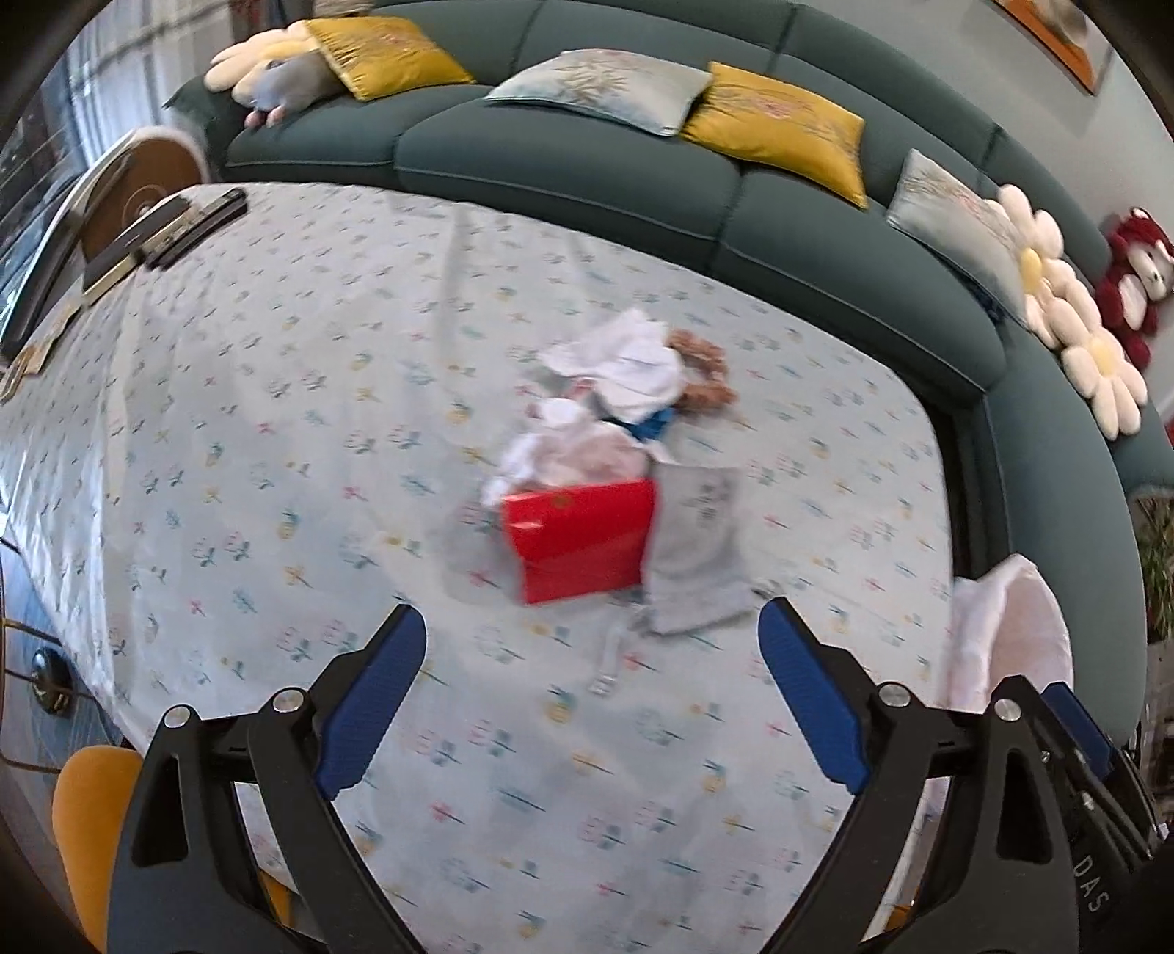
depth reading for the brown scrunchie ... 347mm
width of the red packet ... 71mm
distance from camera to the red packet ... 228mm
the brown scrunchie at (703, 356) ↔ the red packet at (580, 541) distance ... 201mm
